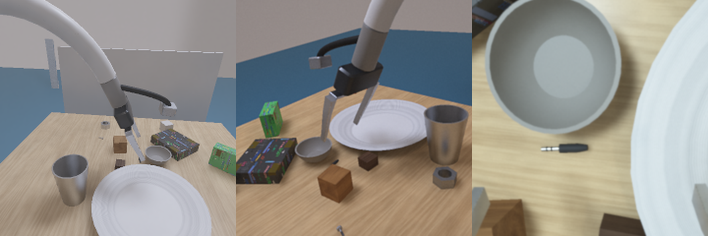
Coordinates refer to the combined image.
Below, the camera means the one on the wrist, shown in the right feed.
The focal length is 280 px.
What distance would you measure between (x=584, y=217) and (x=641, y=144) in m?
0.078

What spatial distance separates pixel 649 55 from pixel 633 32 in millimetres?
19

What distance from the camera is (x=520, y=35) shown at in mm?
188

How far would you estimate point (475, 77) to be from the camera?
0.213 m

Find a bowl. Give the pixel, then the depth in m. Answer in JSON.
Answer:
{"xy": [553, 62], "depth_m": 0.197}

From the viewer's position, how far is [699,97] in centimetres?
17.7

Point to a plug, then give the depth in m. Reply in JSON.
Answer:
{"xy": [567, 148], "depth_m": 0.201}

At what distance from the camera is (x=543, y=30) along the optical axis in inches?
7.54

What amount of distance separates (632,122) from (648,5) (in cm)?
8.0

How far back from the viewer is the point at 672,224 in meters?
0.182

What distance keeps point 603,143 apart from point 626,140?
0.016 m

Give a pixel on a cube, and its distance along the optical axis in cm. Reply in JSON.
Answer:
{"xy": [498, 225], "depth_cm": 18.3}

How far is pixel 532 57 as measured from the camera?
199 mm

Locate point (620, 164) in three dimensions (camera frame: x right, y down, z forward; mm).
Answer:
(22, 34, 202)

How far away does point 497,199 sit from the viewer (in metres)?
0.223

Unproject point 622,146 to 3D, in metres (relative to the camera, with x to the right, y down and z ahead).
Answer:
(0.024, 0.021, 0.200)

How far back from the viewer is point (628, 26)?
0.189 m

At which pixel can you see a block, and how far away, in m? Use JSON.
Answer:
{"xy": [621, 231], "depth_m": 0.185}
